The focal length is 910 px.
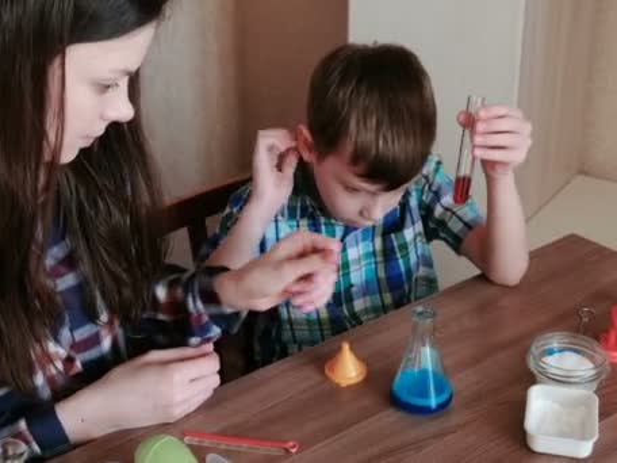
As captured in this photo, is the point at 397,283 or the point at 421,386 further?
the point at 397,283

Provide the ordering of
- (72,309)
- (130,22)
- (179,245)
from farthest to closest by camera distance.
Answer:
(179,245) → (72,309) → (130,22)

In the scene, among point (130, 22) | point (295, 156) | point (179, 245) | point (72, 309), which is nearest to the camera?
point (130, 22)

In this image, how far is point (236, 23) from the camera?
227 cm

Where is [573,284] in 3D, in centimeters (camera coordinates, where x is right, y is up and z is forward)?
(35, -7, 124)

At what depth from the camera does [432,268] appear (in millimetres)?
1440

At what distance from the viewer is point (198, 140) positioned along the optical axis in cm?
231

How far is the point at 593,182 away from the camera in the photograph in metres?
2.14

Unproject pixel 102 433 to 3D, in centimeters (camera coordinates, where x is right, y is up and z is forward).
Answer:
(-22, -21, 96)

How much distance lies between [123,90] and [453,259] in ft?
3.54

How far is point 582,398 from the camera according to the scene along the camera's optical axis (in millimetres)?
990

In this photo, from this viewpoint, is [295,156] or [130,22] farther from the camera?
[295,156]

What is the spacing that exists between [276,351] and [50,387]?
42 cm

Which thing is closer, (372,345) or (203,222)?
(372,345)

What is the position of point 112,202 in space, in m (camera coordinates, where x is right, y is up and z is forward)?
(-0.25, 0.04, 1.13)

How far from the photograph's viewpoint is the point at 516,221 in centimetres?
127

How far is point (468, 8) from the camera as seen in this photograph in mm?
1642

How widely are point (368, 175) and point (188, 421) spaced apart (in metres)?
0.42

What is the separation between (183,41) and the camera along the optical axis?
86.4 inches

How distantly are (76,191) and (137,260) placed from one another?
12cm

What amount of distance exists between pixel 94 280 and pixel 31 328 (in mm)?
123

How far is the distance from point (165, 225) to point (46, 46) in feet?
1.55

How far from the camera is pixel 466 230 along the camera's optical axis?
53.7 inches
